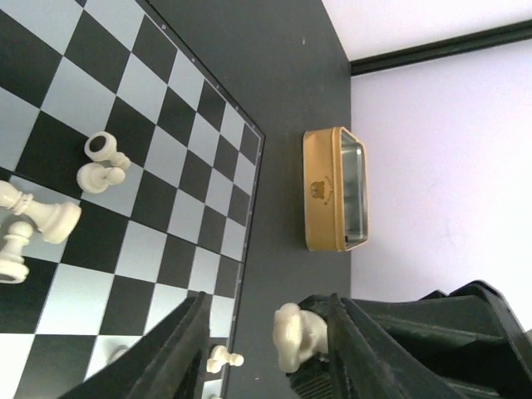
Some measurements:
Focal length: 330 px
> How long is the toppled pawn at <95, 178>, as best you can tell, in cm?
2.4 cm
> What would you say the width of the toppled pawn at <95, 178> is, in cm?
1.4 cm
> How far is the cream-white pawn at <13, 270> from where the picture was taken, in cm?
12.5 cm
> Tell me how far into the scene the toppled pawn at <95, 178> sits, measured from the camera. Answer in cm.
16.1 cm
